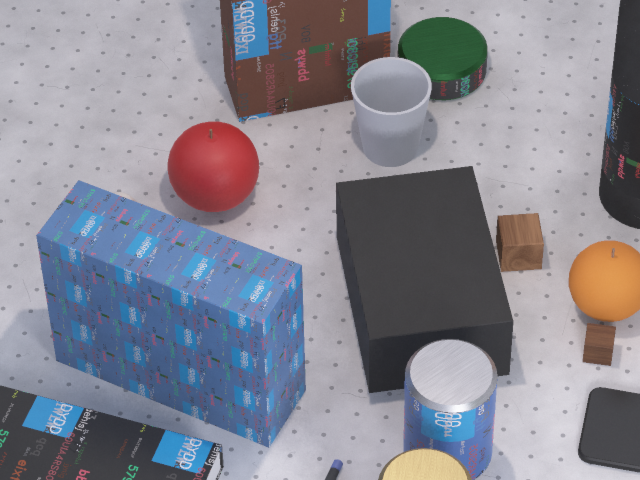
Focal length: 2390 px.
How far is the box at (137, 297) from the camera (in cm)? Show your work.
True span ≈ 23.8 cm
Opposite edges: (40, 258), (304, 364)
Apparent span = √((304 - 40)² + (364 - 258)²) = 284 px
Depth = focal length · true span / apparent span = 2390 · 23.8 / 284 = 200.3 cm
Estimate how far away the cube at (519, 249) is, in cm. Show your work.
True span ≈ 5.0 cm
Opposite edges: (518, 214), (521, 270)
Apparent span = √((521 - 518)² + (270 - 214)²) = 56 px
Depth = focal length · true span / apparent span = 2390 · 5.0 / 56 = 213.4 cm
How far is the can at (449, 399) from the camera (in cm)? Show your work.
True span ≈ 9.0 cm
Opposite edges: (446, 451), (453, 339)
Apparent span = √((453 - 446)² + (451 - 339)²) = 112 px
Depth = focal length · true span / apparent span = 2390 · 9.0 / 112 = 192.1 cm
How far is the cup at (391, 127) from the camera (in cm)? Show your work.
True span ≈ 10.0 cm
Opposite edges: (391, 57), (391, 166)
Apparent span = 166 - 57 = 109 px
Depth = focal length · true span / apparent span = 2390 · 10.0 / 109 = 219.3 cm
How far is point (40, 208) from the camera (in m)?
2.175
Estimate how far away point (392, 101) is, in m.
2.211
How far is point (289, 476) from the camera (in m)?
1.977
